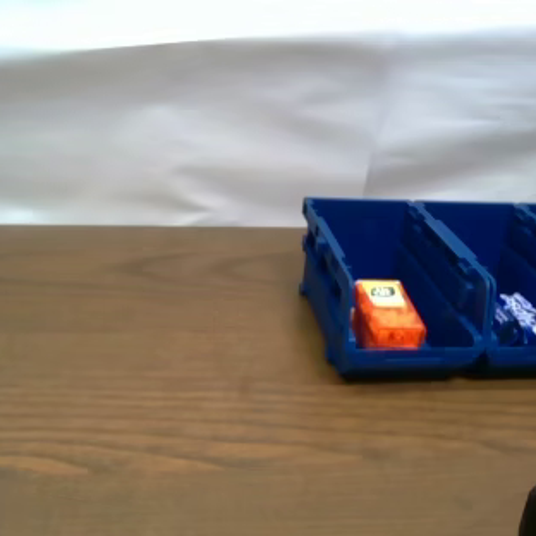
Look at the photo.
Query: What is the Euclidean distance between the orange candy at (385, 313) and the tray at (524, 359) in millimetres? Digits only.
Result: 104
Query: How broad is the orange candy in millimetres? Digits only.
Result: 46
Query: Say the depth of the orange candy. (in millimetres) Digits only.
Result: 398
